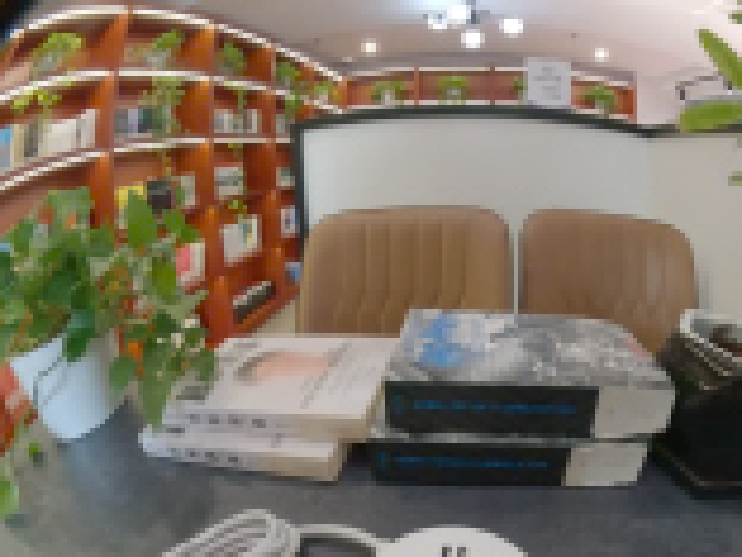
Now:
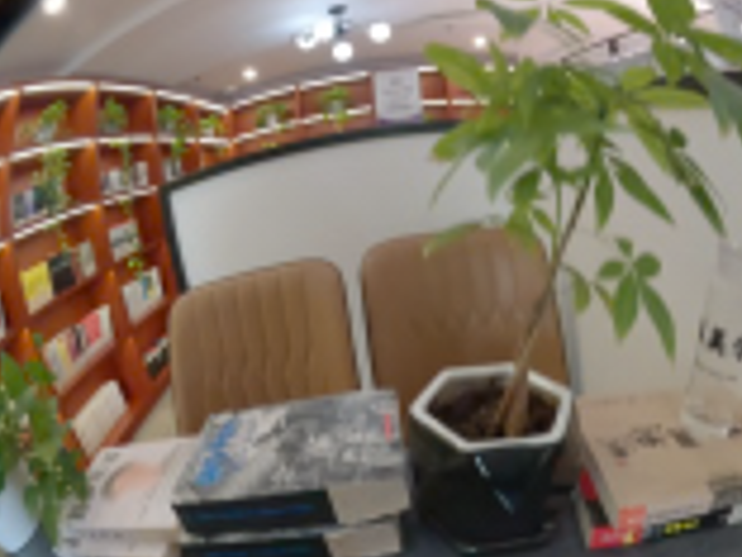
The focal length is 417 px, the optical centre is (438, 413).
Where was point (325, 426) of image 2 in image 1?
[569, 337]
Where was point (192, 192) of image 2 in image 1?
[327, 134]
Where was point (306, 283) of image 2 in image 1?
[471, 230]
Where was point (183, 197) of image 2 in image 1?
[316, 136]
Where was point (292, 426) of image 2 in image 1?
[529, 331]
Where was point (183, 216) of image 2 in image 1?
[313, 156]
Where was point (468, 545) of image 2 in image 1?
[702, 479]
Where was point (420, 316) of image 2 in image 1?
[574, 289]
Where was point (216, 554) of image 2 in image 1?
[416, 458]
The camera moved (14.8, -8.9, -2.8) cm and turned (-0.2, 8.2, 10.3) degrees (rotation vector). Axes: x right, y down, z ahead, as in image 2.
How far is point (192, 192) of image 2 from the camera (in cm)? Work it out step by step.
Same point in image 1: (327, 134)
Lens distortion: too large to triangulate
Depth by eye ≈ 105.1 cm
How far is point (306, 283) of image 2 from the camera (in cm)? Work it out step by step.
Same point in image 1: (471, 230)
Lens distortion: too large to triangulate
Depth by eye ≈ 74.0 cm
